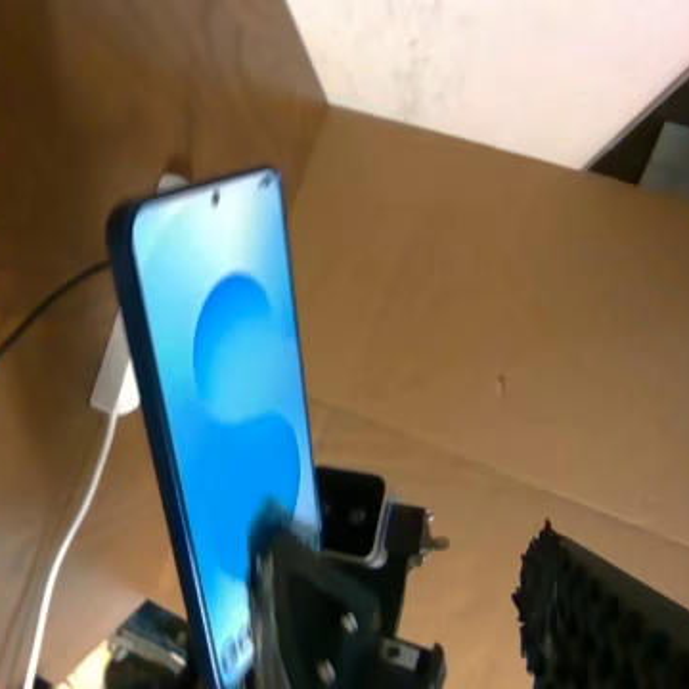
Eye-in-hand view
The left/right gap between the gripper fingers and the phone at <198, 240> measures 1.5 centimeters to the left.
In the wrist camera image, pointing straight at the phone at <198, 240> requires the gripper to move up.
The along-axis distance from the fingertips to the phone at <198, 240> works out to 9.9 centimeters.
